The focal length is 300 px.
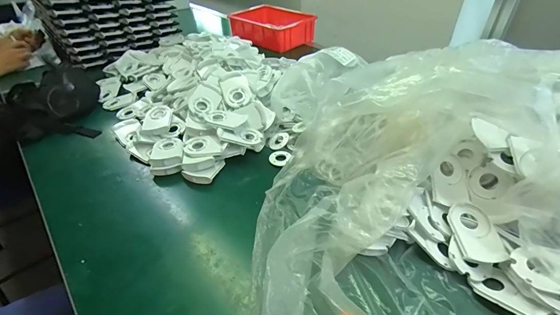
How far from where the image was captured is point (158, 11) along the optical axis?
1.054m

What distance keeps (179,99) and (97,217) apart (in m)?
0.318

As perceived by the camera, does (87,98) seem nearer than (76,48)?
Yes

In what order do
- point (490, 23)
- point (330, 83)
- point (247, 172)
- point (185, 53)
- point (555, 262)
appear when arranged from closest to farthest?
1. point (555, 262)
2. point (330, 83)
3. point (247, 172)
4. point (490, 23)
5. point (185, 53)

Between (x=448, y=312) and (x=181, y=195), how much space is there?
42.0 cm

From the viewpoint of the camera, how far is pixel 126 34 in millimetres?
1021

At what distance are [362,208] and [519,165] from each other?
0.689ft

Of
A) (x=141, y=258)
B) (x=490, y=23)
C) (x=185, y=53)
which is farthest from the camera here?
(x=185, y=53)

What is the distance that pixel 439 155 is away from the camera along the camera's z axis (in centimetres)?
45.0

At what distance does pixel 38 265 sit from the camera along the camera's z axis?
125.8cm

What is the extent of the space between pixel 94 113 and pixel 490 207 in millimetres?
854

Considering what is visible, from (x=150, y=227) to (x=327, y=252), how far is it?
268mm

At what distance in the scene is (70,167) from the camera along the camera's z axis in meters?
0.561

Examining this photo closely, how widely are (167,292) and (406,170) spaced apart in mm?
348

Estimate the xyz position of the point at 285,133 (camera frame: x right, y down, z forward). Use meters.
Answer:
(0.011, -0.049, 0.620)

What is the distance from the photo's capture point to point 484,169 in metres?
0.437

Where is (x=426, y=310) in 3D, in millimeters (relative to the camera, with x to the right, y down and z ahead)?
(171, 178, 349)

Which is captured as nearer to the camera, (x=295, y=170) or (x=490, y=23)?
(x=295, y=170)

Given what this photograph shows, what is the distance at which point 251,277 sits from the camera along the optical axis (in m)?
0.385

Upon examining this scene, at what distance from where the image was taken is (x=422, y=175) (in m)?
0.405

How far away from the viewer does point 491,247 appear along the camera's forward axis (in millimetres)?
385

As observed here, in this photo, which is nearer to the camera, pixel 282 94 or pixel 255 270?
pixel 255 270

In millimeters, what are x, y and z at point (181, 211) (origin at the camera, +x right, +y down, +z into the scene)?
(-160, 87, 486)
